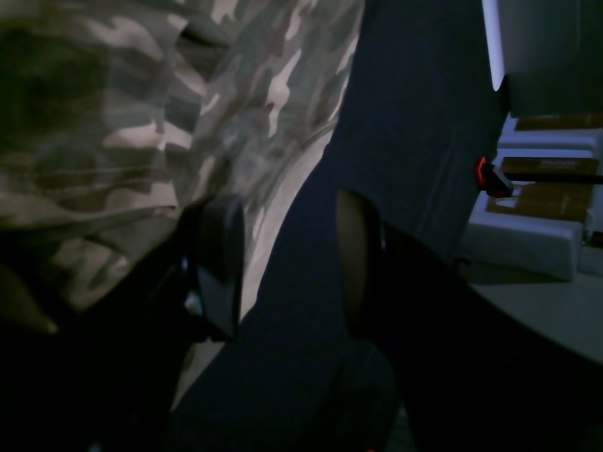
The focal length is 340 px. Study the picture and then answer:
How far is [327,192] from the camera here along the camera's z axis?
277 millimetres

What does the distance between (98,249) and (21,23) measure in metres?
0.09

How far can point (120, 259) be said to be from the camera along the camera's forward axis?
15.7 cm

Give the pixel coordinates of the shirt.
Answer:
(72, 126)

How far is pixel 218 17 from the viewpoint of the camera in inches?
7.22

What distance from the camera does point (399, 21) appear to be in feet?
1.05

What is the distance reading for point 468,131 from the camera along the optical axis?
472 millimetres

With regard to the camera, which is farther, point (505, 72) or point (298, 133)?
point (505, 72)

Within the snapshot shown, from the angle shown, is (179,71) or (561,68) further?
(561,68)

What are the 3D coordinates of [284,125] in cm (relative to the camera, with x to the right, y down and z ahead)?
(-1.2, -6.8, 23.2)

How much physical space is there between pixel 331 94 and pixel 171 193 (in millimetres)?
145

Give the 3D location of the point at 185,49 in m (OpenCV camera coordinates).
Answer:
(-0.055, -0.083, 0.159)

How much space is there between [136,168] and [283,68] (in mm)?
121

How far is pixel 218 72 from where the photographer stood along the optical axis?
183 mm

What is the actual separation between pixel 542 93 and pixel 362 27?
40.1 cm

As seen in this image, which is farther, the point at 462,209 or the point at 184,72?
the point at 462,209

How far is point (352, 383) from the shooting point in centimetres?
33.8

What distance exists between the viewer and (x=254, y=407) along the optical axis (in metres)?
0.24
